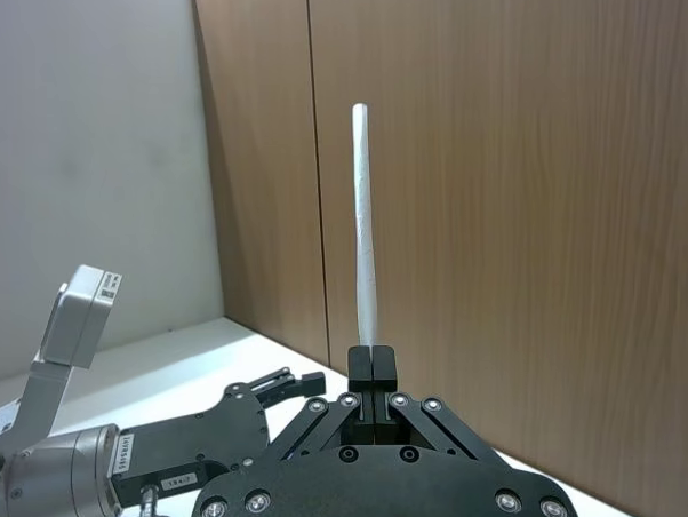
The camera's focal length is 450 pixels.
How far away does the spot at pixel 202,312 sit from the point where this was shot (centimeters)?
105.0
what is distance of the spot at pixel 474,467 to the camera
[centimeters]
11.1
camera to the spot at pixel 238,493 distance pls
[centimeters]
10.6
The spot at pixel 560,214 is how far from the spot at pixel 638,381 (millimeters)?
160
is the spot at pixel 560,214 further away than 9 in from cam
yes
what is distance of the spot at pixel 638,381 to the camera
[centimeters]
39.1
